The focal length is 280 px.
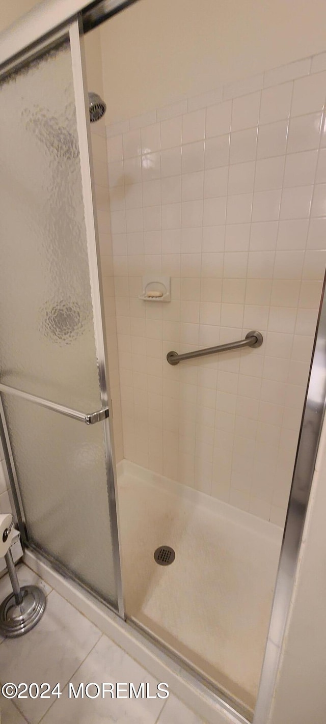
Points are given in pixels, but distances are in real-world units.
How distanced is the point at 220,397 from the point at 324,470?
99cm

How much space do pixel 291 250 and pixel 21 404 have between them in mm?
1161

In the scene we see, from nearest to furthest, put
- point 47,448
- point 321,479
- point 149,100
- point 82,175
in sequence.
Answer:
point 321,479 < point 82,175 < point 47,448 < point 149,100

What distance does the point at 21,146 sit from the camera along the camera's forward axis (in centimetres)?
69

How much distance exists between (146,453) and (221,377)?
0.76 m

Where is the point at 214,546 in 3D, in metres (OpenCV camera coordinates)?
(0.25, 0.91, 1.40)

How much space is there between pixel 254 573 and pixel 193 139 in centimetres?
189

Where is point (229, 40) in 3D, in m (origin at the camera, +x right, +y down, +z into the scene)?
(0.24, -1.15, 1.01)

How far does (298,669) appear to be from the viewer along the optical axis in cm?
52

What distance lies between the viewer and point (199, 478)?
1.60 m

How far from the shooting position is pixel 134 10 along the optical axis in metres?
1.22

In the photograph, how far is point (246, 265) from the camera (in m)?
1.17

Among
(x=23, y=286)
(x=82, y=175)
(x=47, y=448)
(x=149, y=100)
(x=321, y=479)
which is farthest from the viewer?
(x=149, y=100)

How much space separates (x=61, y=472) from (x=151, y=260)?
104 centimetres

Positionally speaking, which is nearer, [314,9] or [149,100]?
[314,9]

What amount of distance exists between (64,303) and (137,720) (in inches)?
49.2

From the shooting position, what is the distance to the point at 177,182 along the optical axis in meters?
1.25

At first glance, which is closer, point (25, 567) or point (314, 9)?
point (314, 9)

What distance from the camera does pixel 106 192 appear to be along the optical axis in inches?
57.3

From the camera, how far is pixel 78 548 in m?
1.08

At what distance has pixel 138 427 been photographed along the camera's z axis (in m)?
1.78

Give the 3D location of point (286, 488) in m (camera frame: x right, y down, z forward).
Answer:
(0.57, 0.59, 1.31)

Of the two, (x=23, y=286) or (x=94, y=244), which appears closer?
(x=94, y=244)
